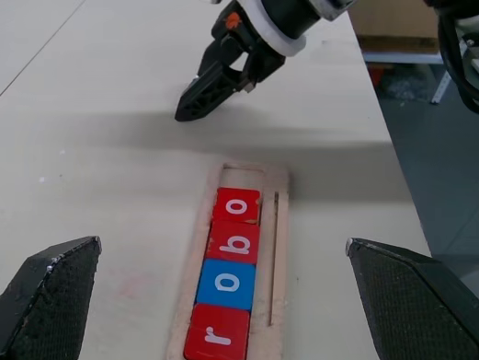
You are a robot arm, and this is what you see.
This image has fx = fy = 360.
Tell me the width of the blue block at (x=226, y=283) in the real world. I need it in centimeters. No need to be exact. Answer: 3 centimetres
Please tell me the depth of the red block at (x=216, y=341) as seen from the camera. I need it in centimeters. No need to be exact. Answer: 19 centimetres
